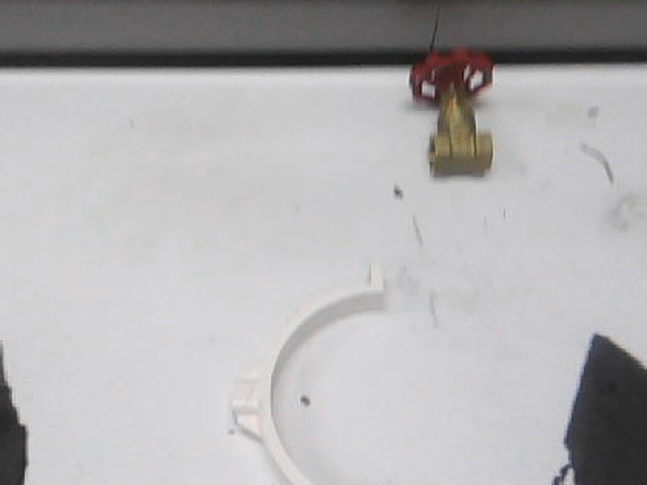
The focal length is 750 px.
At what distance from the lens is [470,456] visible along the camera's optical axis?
34.7cm

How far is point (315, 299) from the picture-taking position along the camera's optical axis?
0.384 metres

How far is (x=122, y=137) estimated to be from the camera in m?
0.461

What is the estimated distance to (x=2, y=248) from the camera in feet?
1.337

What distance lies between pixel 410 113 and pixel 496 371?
18.4 centimetres

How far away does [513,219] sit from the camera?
0.431 m

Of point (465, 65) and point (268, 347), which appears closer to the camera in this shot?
point (268, 347)

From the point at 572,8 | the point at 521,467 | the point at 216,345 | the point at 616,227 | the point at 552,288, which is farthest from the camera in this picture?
the point at 572,8

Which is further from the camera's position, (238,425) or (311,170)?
(311,170)

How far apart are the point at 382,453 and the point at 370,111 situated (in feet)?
0.738

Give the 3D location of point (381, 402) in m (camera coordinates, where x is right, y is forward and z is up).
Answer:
(0.027, 0.361, -0.076)

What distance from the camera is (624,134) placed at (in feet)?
1.556

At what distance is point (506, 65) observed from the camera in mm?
514

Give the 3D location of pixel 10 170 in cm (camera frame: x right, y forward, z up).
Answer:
(-18.4, 44.1, 4.3)

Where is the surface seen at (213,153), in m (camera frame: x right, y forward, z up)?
(-0.067, 0.455, 0.054)

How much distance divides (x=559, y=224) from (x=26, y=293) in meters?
0.292

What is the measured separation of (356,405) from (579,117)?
0.247 metres

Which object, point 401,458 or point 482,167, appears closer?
point 401,458

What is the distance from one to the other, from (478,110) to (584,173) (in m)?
0.078

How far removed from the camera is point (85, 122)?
467 millimetres

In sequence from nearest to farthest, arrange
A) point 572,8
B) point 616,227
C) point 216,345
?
point 216,345 → point 616,227 → point 572,8

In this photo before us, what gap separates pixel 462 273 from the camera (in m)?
0.408

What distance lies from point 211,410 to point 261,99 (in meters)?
0.215
